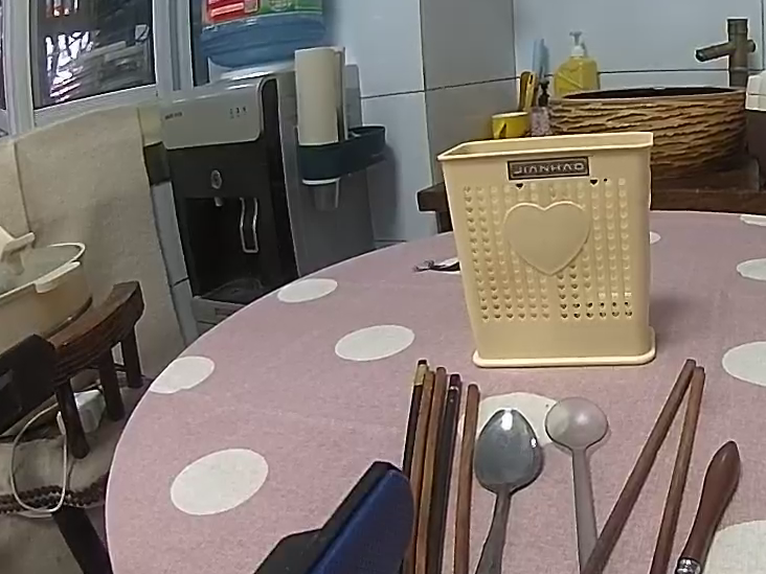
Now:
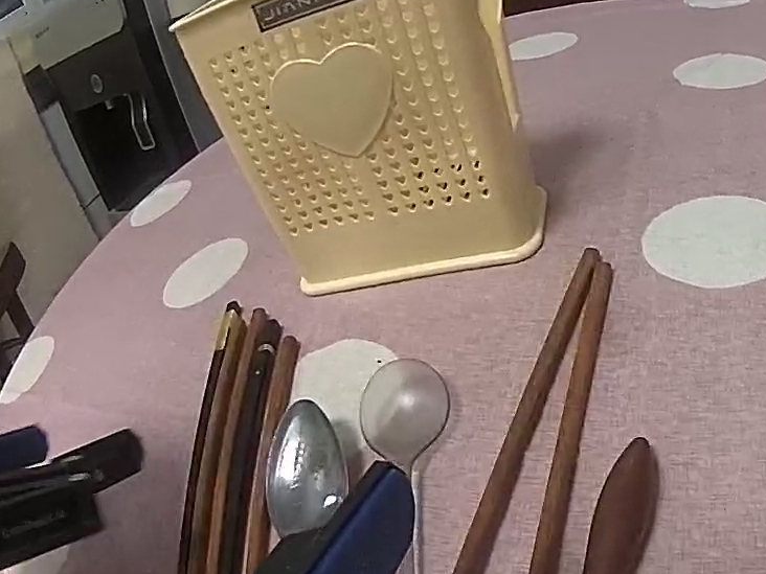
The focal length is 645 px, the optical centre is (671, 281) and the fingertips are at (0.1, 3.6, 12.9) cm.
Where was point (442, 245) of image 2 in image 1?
[590, 347]
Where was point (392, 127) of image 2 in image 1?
[579, 260]
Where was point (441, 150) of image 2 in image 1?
[607, 281]
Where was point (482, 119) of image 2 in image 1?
[638, 268]
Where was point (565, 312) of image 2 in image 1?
[678, 388]
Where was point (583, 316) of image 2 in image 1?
[689, 391]
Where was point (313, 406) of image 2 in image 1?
[516, 413]
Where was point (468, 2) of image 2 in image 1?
[643, 194]
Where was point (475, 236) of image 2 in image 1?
[614, 345]
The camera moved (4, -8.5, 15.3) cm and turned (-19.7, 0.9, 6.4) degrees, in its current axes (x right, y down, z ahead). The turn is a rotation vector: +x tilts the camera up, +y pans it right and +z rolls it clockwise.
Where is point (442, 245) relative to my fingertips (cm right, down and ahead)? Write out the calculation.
Match in image 1: (590, 347)
Lens distortion: too large to triangulate
Depth by eye ≈ 28.6 cm
Right of the camera ≈ -10.6 cm
Down from the camera ≈ -1.7 cm
Offset = (right, down, depth) - fingertips = (-10.6, -1.7, 28.6) - (0.1, 3.6, 12.9) = (-10.7, -5.3, 15.7) cm
Would closing now pinch that exact spot? no
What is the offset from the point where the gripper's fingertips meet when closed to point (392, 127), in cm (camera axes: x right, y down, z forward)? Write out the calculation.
Match in image 1: (579, 260)
Lens distortion: too large to triangulate
Depth by eye ≈ 24.4 cm
Right of the camera ≈ -11.5 cm
Down from the camera ≈ -6.4 cm
Offset = (right, down, depth) - fingertips = (-11.5, -6.4, 24.4) - (0.1, 3.6, 12.9) = (-11.6, -10.0, 11.5) cm
Would closing now pinch that exact spot? no
